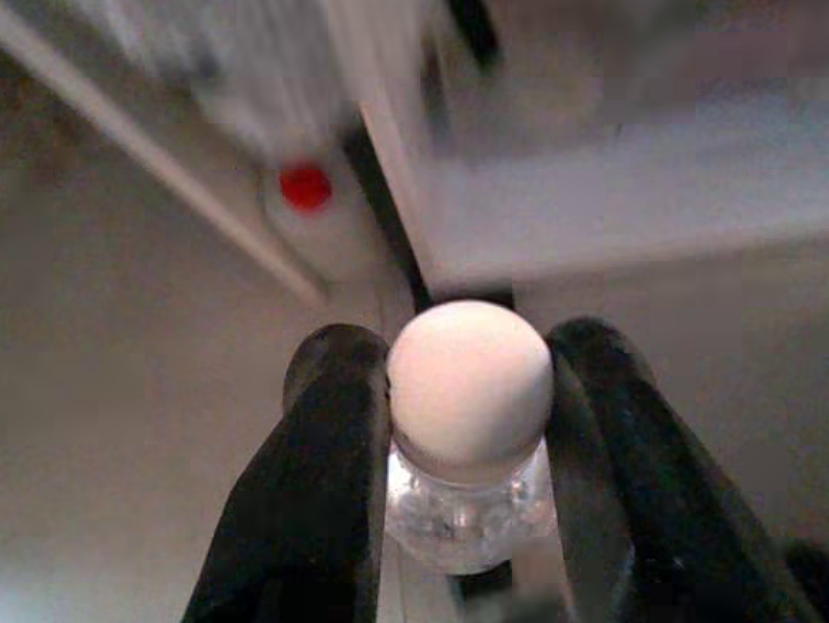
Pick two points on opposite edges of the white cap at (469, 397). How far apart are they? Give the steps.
Physical size ≈ 2.8 cm
Edges: (469, 302), (469, 483)
Apparent size = 483 - 302 = 181 px
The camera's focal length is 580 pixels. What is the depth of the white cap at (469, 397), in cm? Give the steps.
Depth = focal length · physical size / apparent size = 580 · 2.8 / 181 = 9.0 cm
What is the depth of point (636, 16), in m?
0.43
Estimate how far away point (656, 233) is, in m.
0.59
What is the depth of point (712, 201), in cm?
58.3
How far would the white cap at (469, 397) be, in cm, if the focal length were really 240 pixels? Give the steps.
Depth = focal length · physical size / apparent size = 240 · 2.8 / 181 = 3.7 cm
